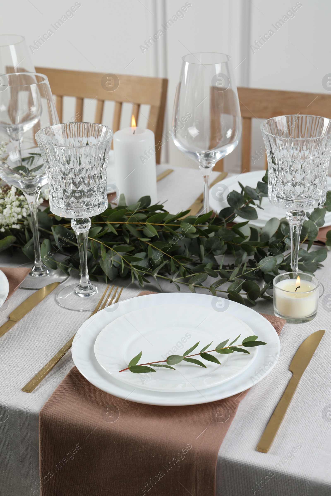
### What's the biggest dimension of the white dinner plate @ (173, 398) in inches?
9.7 inches

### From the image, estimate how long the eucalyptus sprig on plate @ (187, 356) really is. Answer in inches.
6.8 inches

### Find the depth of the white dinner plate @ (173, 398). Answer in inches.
31.5 inches

